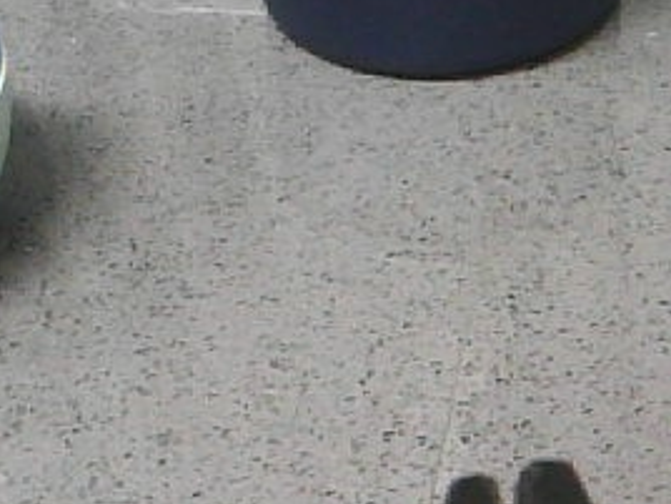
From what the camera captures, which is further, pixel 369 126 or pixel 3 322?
pixel 369 126

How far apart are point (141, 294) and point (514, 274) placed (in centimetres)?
12.0

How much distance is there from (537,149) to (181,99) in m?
0.143

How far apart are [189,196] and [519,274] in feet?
0.407

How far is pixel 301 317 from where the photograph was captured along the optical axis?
0.394 m

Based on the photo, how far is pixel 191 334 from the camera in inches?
15.50

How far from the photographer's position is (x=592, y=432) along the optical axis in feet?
1.133

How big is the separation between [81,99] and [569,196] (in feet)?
0.654

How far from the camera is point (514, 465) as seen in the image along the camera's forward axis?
340 millimetres

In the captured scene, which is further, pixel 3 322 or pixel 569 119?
pixel 569 119

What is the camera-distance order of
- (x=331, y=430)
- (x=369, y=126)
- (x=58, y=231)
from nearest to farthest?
1. (x=331, y=430)
2. (x=58, y=231)
3. (x=369, y=126)

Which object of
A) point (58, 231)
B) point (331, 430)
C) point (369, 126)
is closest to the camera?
point (331, 430)

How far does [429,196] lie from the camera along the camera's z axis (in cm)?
43.3

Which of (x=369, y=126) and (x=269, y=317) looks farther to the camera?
(x=369, y=126)

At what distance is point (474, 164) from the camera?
1.457 ft

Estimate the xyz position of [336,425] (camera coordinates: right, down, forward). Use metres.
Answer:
(0.001, 0.050, 0.359)

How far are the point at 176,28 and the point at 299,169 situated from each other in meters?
0.117

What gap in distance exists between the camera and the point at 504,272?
400 mm

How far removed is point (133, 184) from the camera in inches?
17.92

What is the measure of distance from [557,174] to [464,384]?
0.106 metres

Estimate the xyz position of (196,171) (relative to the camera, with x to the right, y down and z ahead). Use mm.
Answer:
(-50, -29, 458)

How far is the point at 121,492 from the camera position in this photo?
350 mm

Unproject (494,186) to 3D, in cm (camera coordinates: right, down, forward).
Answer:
(5.6, -2.3, 43.3)
